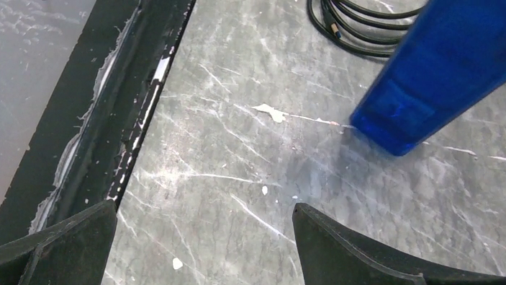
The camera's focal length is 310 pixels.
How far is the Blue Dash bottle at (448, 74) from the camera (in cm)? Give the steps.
Physical size ≈ 6.0 cm
Endpoints: (401, 42), (482, 97)
Apparent size = sqrt((482 - 401)^2 + (97 - 42)^2) = 98 px
Depth = focal length * physical size / apparent size = 310 * 6.0 / 98 = 19.0 cm
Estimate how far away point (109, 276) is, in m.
0.29
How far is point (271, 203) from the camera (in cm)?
29.5
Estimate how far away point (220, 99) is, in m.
0.33
